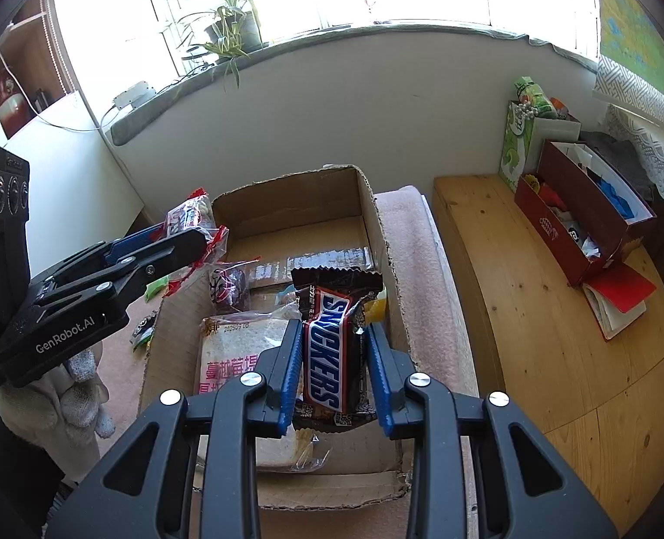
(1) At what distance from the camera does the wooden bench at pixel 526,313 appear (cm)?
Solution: 41.0 cm.
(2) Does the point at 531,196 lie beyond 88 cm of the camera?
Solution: No.
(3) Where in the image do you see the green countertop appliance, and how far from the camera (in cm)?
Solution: Can't see any green countertop appliance.
